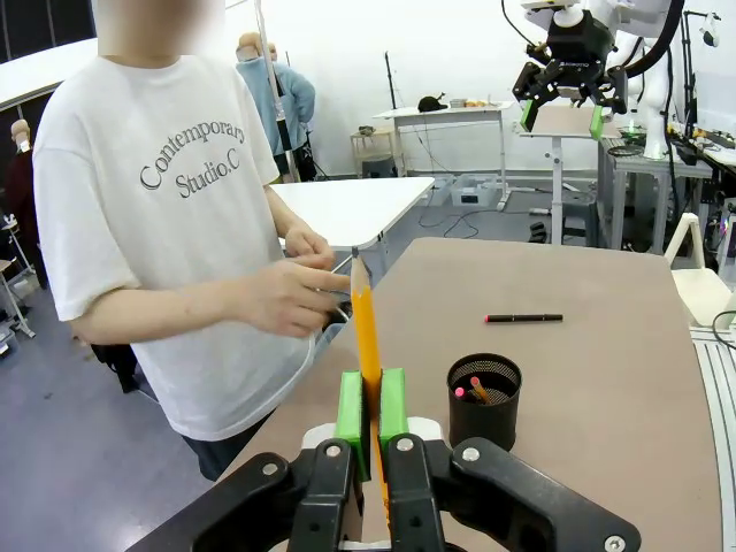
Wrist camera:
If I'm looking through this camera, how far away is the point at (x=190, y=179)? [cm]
Approx. 52 cm.
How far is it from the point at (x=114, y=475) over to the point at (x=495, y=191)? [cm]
Approx. 374 cm.
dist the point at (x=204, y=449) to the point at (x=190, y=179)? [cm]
Approx. 50 cm.
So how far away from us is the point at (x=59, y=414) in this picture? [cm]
Approx. 199 cm.
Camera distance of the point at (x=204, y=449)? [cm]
Approx. 71 cm.
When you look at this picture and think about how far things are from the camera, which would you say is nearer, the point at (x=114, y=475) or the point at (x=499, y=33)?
The point at (x=114, y=475).
